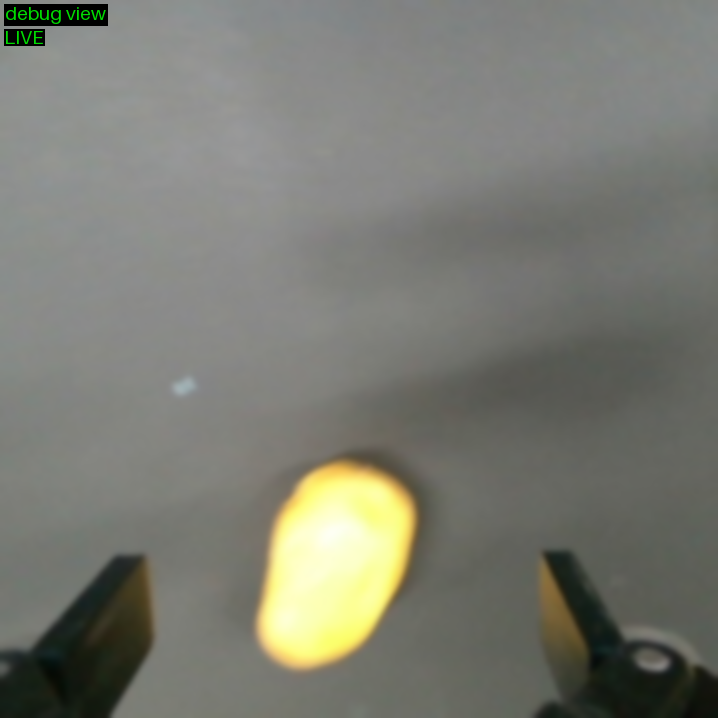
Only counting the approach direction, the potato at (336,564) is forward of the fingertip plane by 11.9cm.
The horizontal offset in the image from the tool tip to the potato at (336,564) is 1.3cm to the left.
